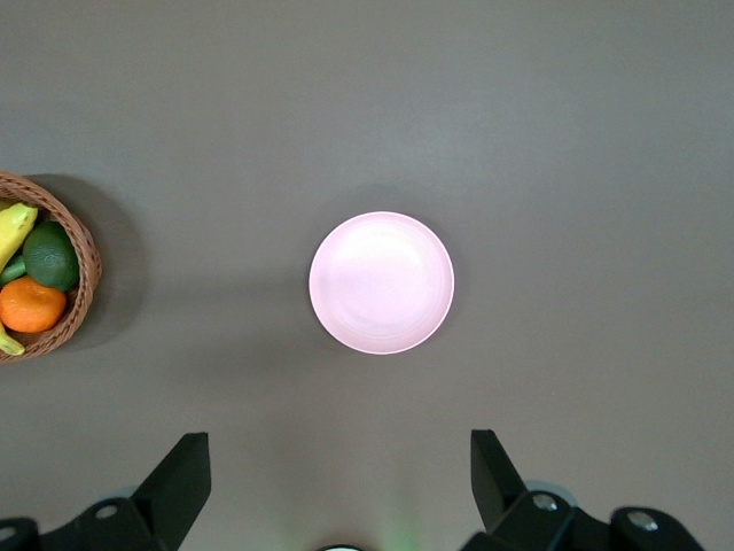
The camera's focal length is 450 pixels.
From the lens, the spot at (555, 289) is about 24.7 inches away.
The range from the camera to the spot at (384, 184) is 23.8 inches.
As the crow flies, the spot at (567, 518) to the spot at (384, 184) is 21.1 inches.
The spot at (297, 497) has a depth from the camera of 26.9 inches.
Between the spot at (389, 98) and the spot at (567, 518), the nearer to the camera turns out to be the spot at (567, 518).
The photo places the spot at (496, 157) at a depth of 23.5 inches.
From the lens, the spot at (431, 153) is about 23.5 inches away.
